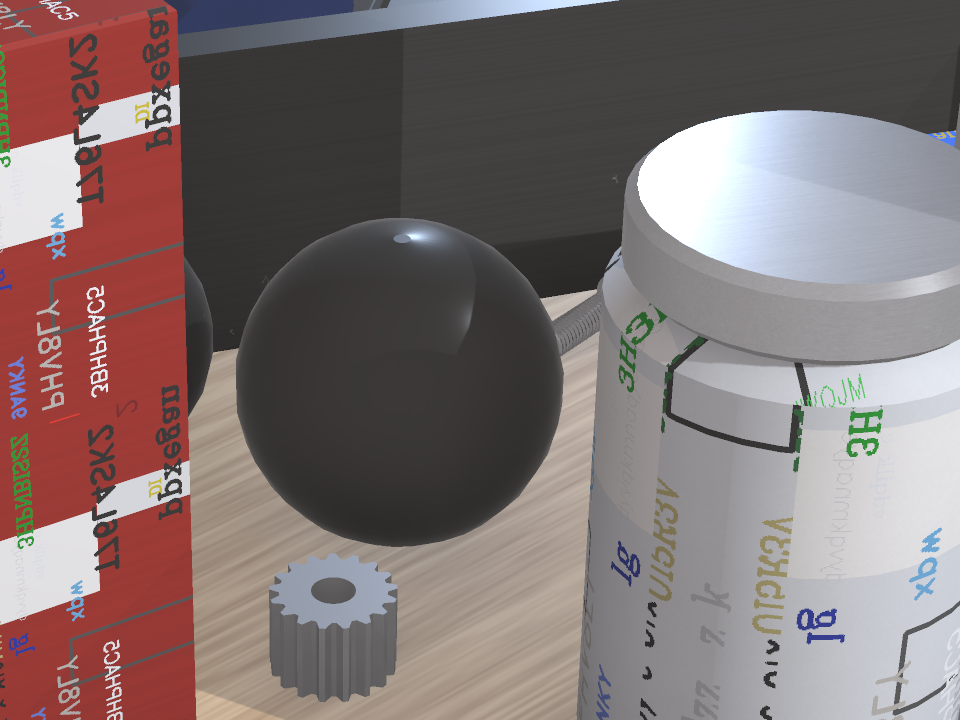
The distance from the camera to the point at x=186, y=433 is 475 mm.
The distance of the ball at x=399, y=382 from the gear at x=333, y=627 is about 49 mm.
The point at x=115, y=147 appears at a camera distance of 441 mm.
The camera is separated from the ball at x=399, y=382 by 553 mm.
